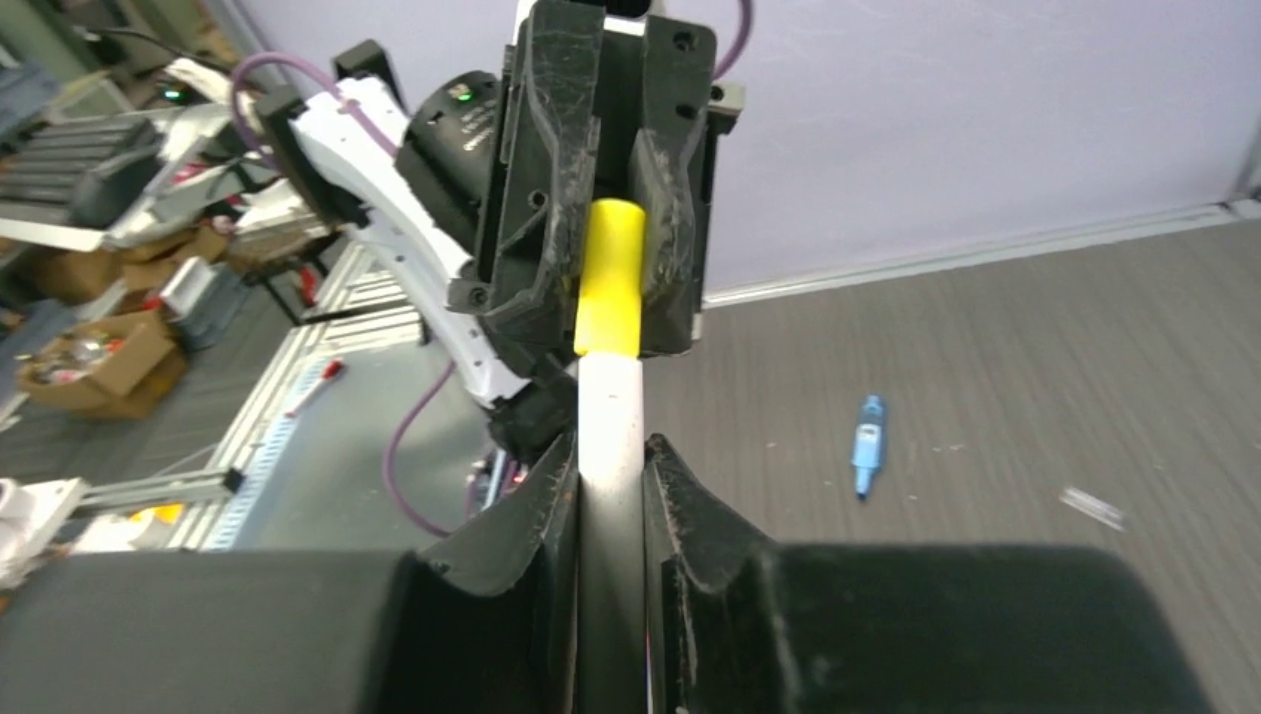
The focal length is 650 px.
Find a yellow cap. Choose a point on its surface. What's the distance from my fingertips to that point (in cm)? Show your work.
Where the fingertips would meet: pixel (609, 443), depth ≈ 14.9 cm
Yellow cap: pixel (610, 298), depth ≈ 13.4 cm
Ahead = object depth − fingertip depth = 13.4 − 14.9 = -1.5 cm
Right of the fingertips ≈ 0.0 cm
Down from the fingertips ≈ -3.2 cm
Total distance = √(ahead² + right² + down²) = √((-1.5)² + 0.0² + (-3.2)²) = 3.5 cm
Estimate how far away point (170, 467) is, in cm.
226.0
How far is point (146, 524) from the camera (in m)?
0.814
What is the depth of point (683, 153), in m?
0.167
